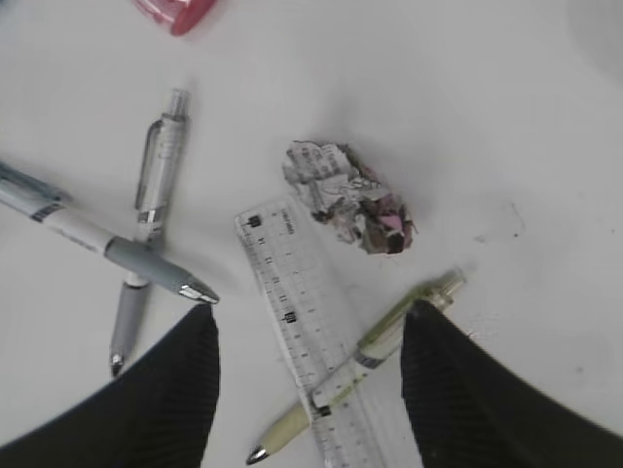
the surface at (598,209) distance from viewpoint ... 8.4 in
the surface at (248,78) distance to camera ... 8.5 in
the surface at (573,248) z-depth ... 8.6 in
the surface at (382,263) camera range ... 9.0 in
